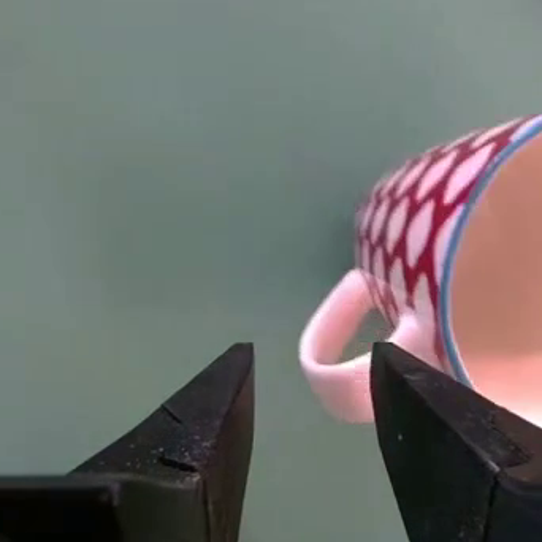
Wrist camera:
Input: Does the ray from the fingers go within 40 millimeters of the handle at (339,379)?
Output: Yes
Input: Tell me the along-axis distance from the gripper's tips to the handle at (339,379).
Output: 2.5 centimeters
